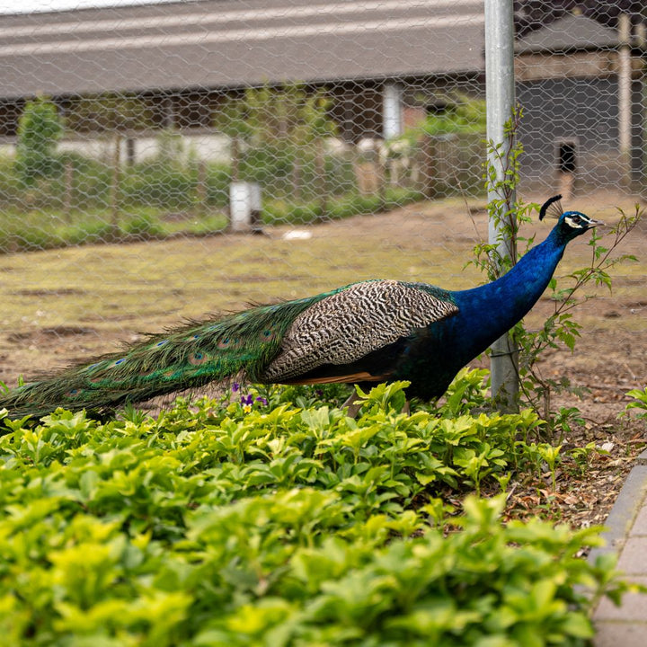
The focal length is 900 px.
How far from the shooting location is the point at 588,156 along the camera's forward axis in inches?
301

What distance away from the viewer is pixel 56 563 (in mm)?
1853

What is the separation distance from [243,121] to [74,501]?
28.4ft

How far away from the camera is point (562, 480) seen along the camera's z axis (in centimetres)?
352

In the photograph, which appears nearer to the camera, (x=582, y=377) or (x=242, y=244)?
(x=582, y=377)

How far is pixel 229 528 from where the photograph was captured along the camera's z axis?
6.86ft

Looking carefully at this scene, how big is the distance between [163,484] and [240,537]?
61 centimetres

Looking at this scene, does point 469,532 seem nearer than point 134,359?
Yes

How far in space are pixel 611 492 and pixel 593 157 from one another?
489cm

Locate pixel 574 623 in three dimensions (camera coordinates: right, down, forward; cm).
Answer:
(50, 60, 180)

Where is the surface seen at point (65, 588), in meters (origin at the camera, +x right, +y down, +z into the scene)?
(-0.52, 0.53, 1.82)

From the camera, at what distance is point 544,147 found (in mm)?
8273

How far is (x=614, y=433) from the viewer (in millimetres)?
4160

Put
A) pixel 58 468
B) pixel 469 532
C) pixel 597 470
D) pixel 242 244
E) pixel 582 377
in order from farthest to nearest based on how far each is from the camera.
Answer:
pixel 242 244, pixel 582 377, pixel 597 470, pixel 58 468, pixel 469 532

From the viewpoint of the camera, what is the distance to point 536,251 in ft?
12.6

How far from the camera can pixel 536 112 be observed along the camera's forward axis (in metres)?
7.67

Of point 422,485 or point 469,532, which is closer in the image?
point 469,532

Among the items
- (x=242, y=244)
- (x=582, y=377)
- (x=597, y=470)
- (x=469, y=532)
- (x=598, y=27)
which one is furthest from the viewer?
(x=242, y=244)

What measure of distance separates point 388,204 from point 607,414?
530 centimetres

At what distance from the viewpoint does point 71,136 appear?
10.3 meters

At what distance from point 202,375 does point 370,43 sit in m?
8.55

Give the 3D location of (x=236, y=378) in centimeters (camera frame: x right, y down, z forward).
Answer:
(-39, 25, 407)

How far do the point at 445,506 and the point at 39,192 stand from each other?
748cm
